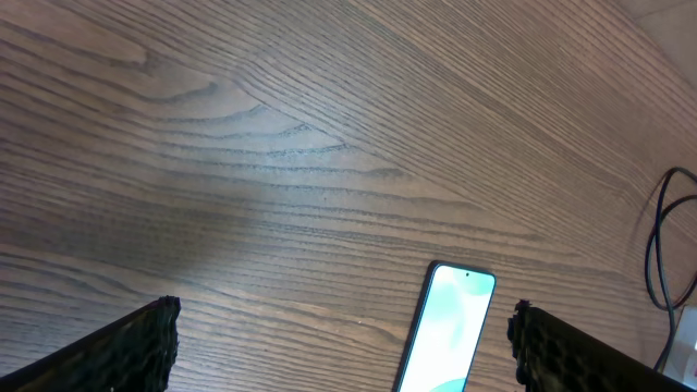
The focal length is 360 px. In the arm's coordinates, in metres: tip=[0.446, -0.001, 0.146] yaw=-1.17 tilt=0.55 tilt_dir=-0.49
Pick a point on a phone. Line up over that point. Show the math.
Phone: pixel (459, 284)
Spot straight below the gripper: (247, 221)
Offset right in the image ≈ 0.175 m
Offset up in the image ≈ -0.068 m
Image right, in the arm's axes = (cos(yaw), sin(yaw)) = (cos(-1.17), sin(-1.17)) = (0.390, -0.921)
Image up, in the arm's axes = (-sin(yaw), cos(yaw)) = (0.921, 0.390)
Move = offset right · image right + offset up · image up = 0.175 · (0.390, -0.921) + (-0.068) · (0.921, 0.390) = (0.006, -0.188) m
Target = tip + move = (0.446, -0.001) + (0.006, -0.188) = (0.452, -0.189) m
Distance to move = √(0.006² + (-0.188)²) = 0.188 m
Lined up to begin with (within 0.02 m)? 0.188 ≥ 0.02, so no
